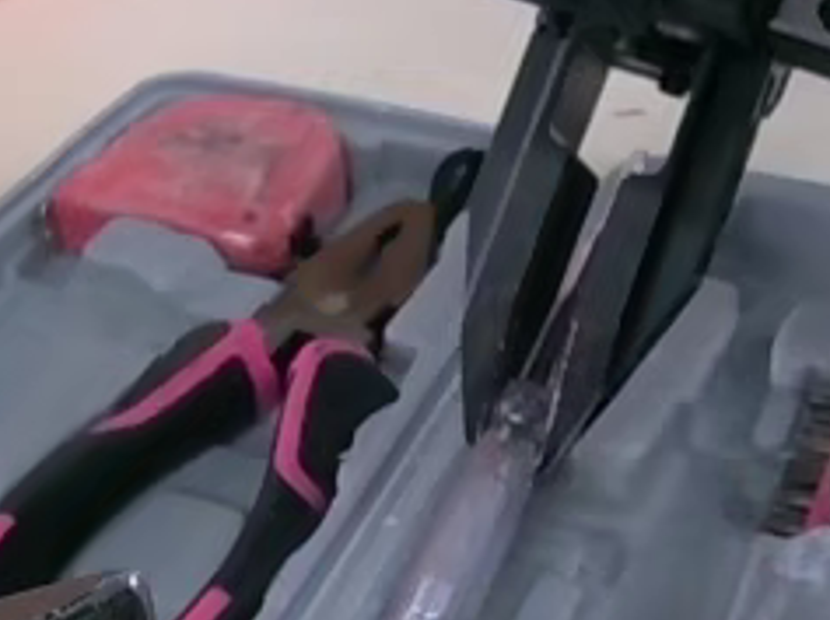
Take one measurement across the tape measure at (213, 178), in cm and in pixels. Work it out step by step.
True span ≈ 6.4 cm
Edges: (85, 161), (348, 196)
Span in the image = sqrt((348 - 85)^2 + (196 - 161)^2) = 265 px
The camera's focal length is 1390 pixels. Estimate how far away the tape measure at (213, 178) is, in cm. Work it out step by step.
Distance = focal length * true span / span in the image = 1390 * 6.4 / 265 = 33.6 cm
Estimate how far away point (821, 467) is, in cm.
25.9
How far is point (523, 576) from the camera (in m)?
0.244
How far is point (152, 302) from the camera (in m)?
0.304
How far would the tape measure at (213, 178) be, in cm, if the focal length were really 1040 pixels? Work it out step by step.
Distance = focal length * true span / span in the image = 1040 * 6.4 / 265 = 25.1 cm
